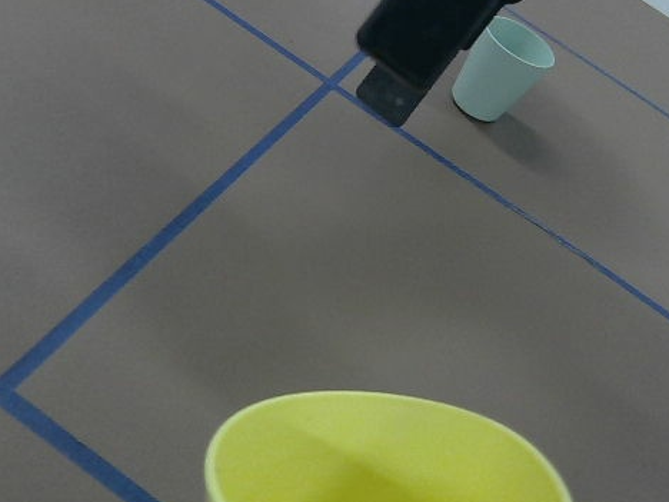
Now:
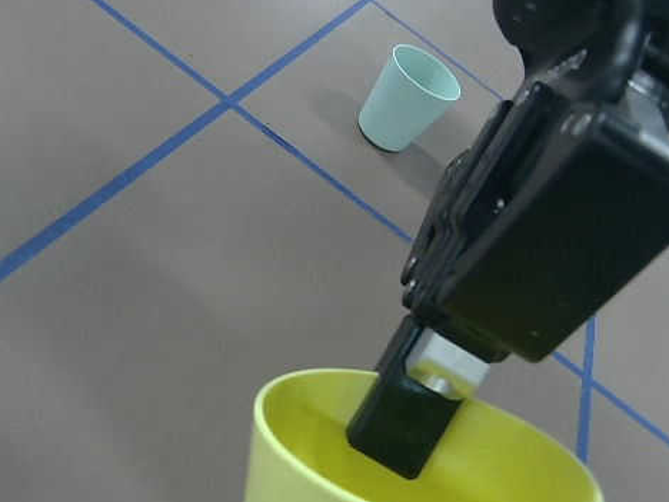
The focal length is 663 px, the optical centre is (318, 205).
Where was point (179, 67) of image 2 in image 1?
[282, 54]
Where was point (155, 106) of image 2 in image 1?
[264, 92]
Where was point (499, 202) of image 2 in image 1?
moved
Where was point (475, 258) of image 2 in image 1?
moved
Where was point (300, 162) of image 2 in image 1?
[401, 137]
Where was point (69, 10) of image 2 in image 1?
[179, 8]
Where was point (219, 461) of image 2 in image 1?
hidden
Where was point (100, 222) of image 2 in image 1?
[230, 201]
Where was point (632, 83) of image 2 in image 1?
moved
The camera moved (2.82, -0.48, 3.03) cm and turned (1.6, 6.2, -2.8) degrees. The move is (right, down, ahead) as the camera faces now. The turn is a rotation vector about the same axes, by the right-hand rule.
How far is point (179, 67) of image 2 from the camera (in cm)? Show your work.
In image 1: (282, 54)
Lens distortion: small
Without the rotation = (282, 54) rotated by (-1.6, -6.2, 2.8) degrees = (217, 68)
Disparity in x = 217 - 179 = 38 px
Pixels from centre = 217 - 318 = -101 px
Depth = (focal length · move right - pixels from centre · move ahead) / disparity = (663 · 2.82 - (-101) · 3.03) / 38 = (1869.66 - (-306.03)) / 38 = 2175.69 / 38 = 57.3 cm
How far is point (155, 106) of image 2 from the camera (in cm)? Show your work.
In image 1: (264, 92)
Lens distortion: small
Without the rotation = (264, 92) rotated by (-1.6, -6.2, 2.8) degrees = (197, 105)
Disparity in x = 197 - 155 = 42 px
Pixels from centre = 197 - 318 = -121 px
Depth = (focal length · move right - pixels from centre · move ahead) / disparity = (663 · 2.82 - (-121) · 3.03) / 42 = (1869.66 - (-366.63)) / 42 = 2236.29 / 42 = 53.2 cm
